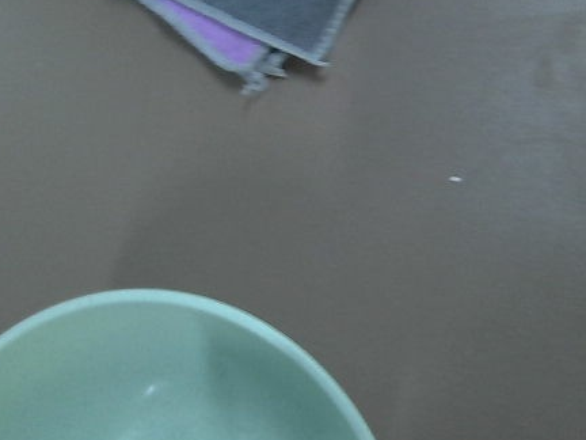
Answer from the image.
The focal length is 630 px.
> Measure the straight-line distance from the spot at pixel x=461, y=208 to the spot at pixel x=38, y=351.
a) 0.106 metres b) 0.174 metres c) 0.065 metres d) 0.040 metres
b
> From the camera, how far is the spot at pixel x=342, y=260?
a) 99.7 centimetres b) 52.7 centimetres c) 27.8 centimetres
c
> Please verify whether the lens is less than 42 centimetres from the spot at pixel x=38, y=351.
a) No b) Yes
b
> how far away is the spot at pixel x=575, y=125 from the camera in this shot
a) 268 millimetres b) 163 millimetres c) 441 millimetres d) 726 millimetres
a
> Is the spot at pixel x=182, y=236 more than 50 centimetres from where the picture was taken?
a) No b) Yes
a
